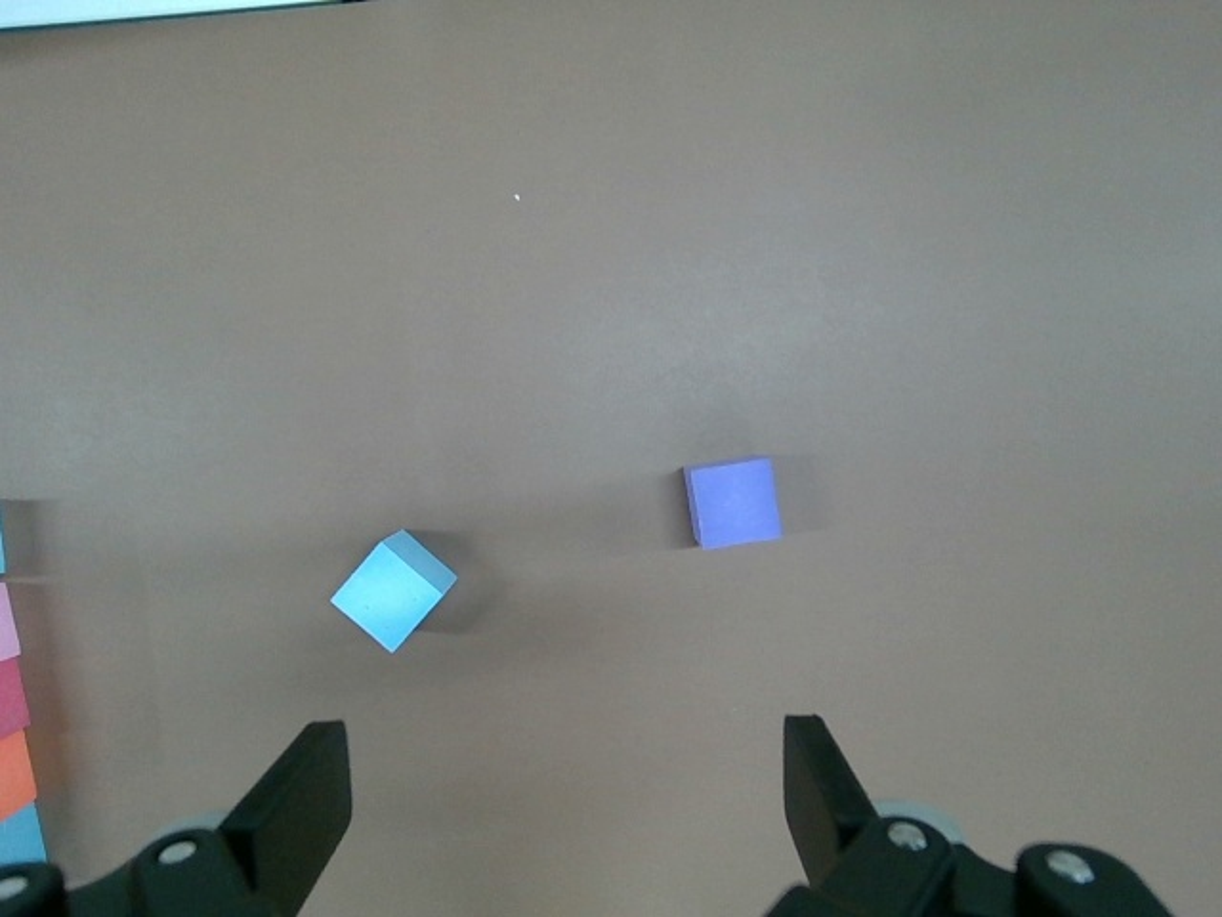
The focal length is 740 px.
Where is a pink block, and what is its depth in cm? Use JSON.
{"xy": [10, 648], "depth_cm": 60.0}
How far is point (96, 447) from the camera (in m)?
0.595
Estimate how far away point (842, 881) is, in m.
0.095
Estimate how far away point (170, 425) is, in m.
0.595
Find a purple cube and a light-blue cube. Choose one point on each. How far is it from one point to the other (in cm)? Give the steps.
Purple cube: pixel (732, 495), depth: about 53.8 cm
Light-blue cube: pixel (401, 581), depth: about 54.3 cm
Difference across the image: about 25.0 cm
Depth difference = 54.3 - 53.8 = 0.5 cm
Straight-line distance = sqrt(difference across the image^2 + depth difference^2) = sqrt(25.0^2 + 0.5^2) = 25.0 cm
